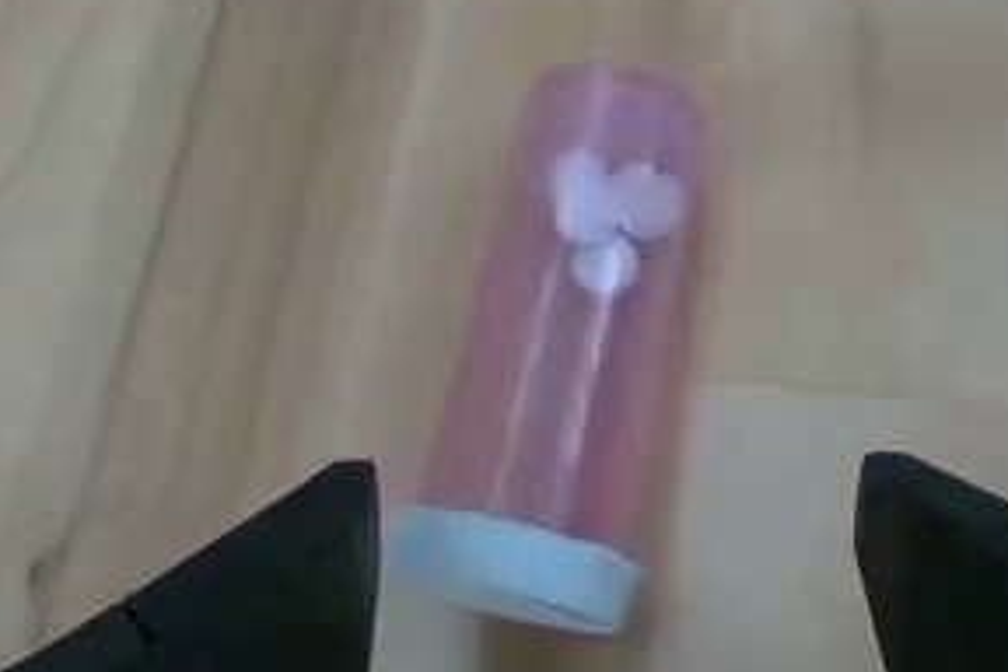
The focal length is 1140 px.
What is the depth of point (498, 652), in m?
0.132
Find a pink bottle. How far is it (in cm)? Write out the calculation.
Position in the image: (544, 477)
Opposite edges: (474, 313), (681, 378)
Apparent size = √((681 − 474)² + (378 − 313)²) = 217 px
Actual size ≈ 2.7 cm
Distance from the camera = focal length × actual size ÷ apparent size = 1140 × 2.7 ÷ 217 = 14.2 cm
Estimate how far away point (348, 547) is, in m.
0.090
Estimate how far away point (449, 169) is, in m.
0.156
